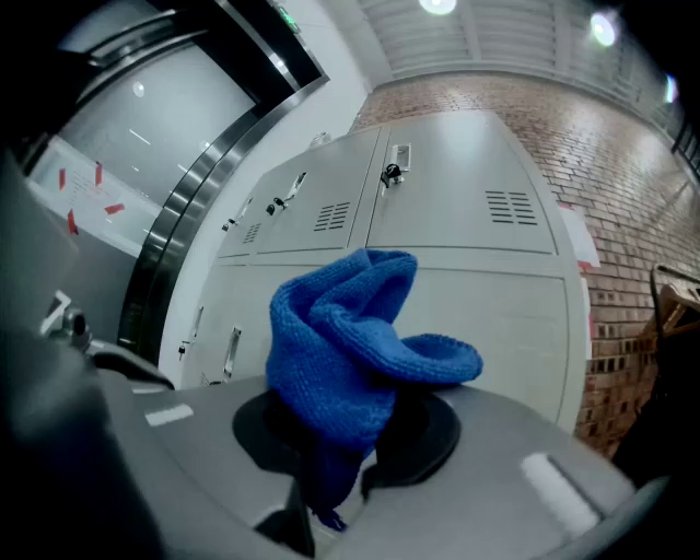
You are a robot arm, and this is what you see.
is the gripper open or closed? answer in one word closed
Check which of the cloth near (351, 350) and pixel (251, 306) is farther from the camera. Reply in plain English. Between the cloth near (351, 350) and pixel (251, 306), the one lying at greater depth is pixel (251, 306).
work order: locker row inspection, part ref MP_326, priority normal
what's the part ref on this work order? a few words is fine part ref MP_326
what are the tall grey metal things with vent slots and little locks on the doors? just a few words metal lockers
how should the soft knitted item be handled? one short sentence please grip it firmly by a thick fold and lift it slowly so the knit doesn't snag.
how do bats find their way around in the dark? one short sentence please most bats make high-pitched calls and listen for the echoes.
